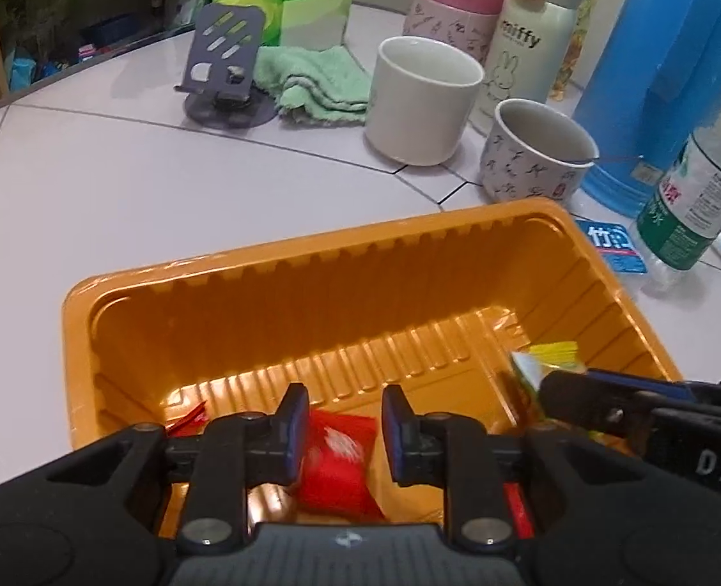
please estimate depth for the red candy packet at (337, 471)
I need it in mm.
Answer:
Maybe 188 mm.
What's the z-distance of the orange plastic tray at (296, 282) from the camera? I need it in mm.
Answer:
I'd estimate 221 mm.
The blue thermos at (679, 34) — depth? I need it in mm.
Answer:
246 mm.
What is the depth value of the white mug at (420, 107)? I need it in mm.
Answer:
It's 324 mm away.
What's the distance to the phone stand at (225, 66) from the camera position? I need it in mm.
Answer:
Depth: 337 mm.
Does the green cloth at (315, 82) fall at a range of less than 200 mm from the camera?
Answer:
no
